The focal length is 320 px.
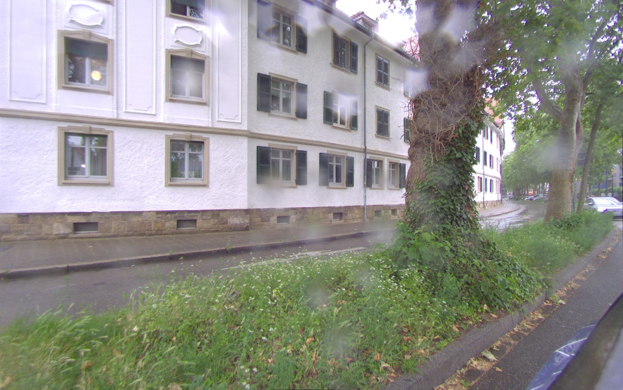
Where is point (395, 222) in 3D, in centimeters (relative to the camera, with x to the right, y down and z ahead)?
(124, 42, 453)

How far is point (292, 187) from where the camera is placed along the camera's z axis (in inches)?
568

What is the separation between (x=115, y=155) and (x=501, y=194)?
47461 mm

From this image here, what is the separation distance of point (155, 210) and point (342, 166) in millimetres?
9129

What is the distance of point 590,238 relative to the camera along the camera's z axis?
756cm

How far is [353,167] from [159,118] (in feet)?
31.4

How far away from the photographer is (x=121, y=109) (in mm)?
11041

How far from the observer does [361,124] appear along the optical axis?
57.5 feet

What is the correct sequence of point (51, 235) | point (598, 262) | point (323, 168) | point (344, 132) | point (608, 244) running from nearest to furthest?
point (598, 262) → point (608, 244) → point (51, 235) → point (323, 168) → point (344, 132)

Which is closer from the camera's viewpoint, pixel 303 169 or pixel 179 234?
pixel 179 234

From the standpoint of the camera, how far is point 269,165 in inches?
538

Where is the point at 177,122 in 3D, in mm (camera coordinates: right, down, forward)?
(-4715, -2405, 11706)

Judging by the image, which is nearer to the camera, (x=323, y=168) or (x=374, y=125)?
(x=323, y=168)

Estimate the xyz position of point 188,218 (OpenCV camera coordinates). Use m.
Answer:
(-4.38, 0.97, 11.83)

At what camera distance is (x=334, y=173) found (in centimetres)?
1639

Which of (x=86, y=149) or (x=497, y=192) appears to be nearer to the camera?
(x=86, y=149)

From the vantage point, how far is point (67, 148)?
34.8 ft

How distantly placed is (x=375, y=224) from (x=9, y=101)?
1427 cm

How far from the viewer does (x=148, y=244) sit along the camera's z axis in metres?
9.51

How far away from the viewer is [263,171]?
13524 millimetres

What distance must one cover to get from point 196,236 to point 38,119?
234 inches

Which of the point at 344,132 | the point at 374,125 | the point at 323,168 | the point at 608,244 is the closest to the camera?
the point at 608,244

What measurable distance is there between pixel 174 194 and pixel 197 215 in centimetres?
107
